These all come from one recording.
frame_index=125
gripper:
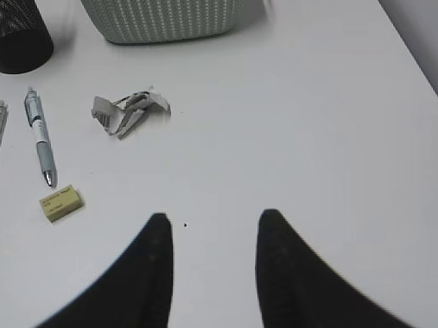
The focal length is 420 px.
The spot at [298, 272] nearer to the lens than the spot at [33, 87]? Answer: Yes
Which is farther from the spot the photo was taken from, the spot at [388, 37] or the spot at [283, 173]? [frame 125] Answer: The spot at [388, 37]
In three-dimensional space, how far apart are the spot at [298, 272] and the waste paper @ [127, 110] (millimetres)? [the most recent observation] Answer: 376 millimetres
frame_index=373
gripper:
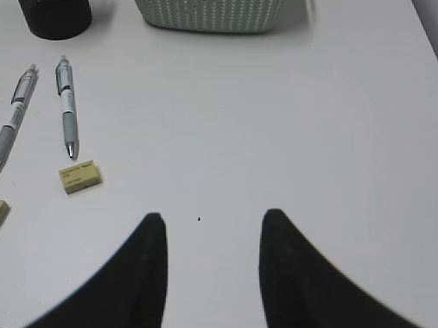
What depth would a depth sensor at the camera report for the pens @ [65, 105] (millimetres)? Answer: 433 millimetres
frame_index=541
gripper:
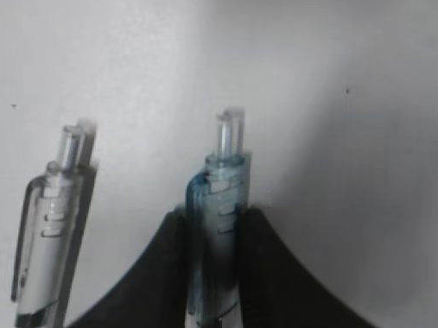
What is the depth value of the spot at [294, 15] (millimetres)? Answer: 94 millimetres
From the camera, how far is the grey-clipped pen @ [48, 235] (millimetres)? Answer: 111 millimetres
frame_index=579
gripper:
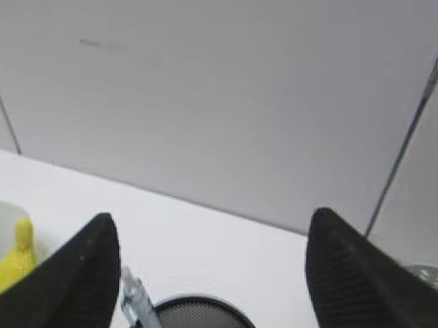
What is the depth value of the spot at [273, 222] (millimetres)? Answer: 476 millimetres
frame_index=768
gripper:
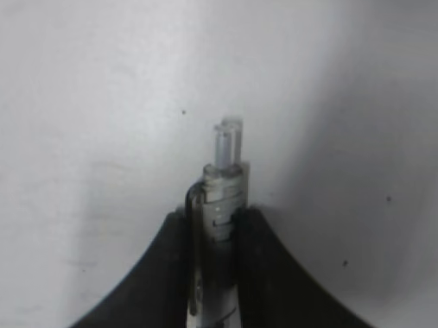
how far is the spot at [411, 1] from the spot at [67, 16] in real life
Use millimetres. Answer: 74 millimetres
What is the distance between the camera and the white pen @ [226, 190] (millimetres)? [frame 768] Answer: 103 millimetres
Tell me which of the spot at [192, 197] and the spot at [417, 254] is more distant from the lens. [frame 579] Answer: The spot at [192, 197]
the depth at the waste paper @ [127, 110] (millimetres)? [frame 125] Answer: 437 millimetres
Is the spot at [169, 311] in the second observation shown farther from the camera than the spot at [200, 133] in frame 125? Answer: No
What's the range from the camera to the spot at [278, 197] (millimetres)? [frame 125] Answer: 385 millimetres
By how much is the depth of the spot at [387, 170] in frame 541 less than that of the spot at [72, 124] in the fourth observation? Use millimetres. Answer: 388 millimetres
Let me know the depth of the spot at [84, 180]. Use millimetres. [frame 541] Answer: 110 millimetres
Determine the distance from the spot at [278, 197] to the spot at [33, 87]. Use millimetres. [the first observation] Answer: 305 millimetres
